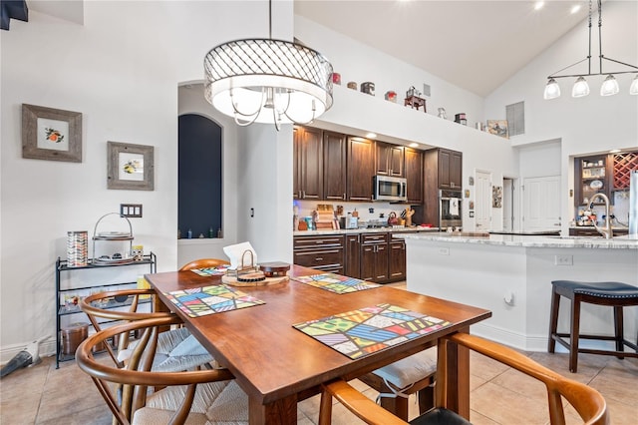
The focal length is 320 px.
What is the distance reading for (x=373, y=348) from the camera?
98 cm

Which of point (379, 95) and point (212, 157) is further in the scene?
point (379, 95)

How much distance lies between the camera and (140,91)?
3145 mm

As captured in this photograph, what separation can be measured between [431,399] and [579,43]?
26.6 feet

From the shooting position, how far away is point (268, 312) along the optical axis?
1342mm

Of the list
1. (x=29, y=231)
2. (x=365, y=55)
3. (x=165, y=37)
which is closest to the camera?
(x=29, y=231)

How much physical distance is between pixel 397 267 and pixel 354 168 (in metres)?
1.85

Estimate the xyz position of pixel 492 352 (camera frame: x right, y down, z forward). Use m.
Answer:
(0.58, 0.47, 1.09)

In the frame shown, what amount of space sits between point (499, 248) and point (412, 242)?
94 centimetres

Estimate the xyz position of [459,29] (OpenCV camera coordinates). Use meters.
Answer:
(2.55, -3.33, 5.92)

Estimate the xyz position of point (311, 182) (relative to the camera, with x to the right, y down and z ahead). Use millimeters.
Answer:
(-111, -453, 4832)

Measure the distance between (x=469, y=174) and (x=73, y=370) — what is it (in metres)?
6.90

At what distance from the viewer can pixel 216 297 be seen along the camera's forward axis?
156 centimetres

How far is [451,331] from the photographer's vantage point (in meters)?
1.20

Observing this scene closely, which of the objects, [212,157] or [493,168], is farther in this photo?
[493,168]

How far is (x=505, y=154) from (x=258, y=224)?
630 cm

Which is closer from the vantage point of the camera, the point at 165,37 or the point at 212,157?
the point at 165,37

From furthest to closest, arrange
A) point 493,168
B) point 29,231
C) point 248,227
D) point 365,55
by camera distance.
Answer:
point 493,168 > point 365,55 > point 248,227 > point 29,231

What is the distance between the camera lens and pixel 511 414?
1877 millimetres

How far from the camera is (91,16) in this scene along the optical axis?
115 inches

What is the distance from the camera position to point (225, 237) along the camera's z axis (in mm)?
4996

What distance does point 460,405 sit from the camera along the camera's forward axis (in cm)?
128

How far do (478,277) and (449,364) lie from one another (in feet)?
6.76
